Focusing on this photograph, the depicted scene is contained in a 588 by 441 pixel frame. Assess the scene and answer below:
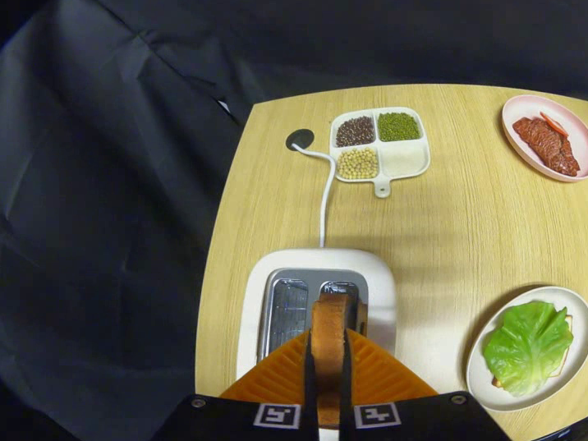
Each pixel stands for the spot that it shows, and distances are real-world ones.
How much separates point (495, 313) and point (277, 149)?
0.500m

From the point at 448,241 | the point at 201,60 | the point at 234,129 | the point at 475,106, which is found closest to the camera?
the point at 448,241

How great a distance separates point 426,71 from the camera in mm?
506

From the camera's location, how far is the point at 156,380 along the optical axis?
1.916 ft

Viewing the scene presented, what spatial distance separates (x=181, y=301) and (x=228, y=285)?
460 millimetres

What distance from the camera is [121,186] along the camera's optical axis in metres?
0.671

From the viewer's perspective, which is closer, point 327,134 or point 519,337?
point 519,337

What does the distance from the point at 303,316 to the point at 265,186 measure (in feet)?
1.129

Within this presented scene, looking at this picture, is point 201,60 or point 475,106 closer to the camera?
point 475,106

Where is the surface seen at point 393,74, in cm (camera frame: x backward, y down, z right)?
(-56.2, -43.6, 24.1)

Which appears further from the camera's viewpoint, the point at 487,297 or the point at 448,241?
the point at 448,241

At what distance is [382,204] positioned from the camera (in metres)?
0.392

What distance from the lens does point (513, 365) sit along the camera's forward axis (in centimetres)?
19.6

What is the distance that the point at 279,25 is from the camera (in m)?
0.509

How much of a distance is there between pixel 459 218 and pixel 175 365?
2.885ft

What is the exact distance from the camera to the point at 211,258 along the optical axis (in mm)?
482

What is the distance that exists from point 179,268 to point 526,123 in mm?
996

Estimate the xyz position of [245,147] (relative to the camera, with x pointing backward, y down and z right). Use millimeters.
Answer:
(-575, -185, -110)

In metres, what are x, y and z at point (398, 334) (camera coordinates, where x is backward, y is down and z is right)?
(-0.300, 0.170, 0.131)

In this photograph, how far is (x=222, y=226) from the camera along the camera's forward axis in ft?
1.648

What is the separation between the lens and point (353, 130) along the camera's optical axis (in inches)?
17.90

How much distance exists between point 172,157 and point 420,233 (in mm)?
738

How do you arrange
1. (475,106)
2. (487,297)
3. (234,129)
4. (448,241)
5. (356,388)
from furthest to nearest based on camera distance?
(234,129) → (475,106) → (448,241) → (487,297) → (356,388)
